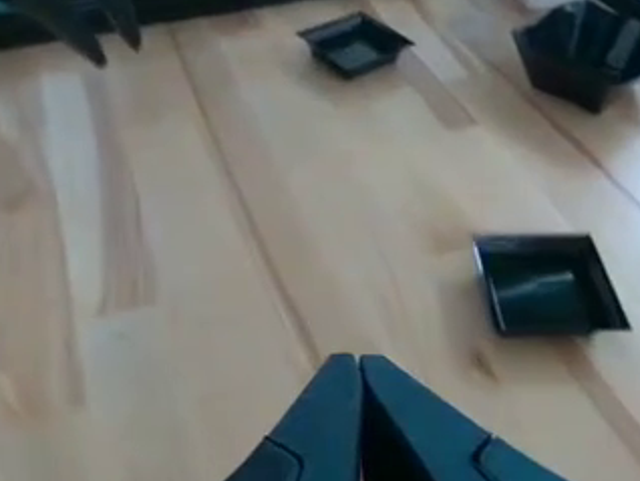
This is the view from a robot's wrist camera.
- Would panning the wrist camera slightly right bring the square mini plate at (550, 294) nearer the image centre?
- yes
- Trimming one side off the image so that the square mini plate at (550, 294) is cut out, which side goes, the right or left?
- right
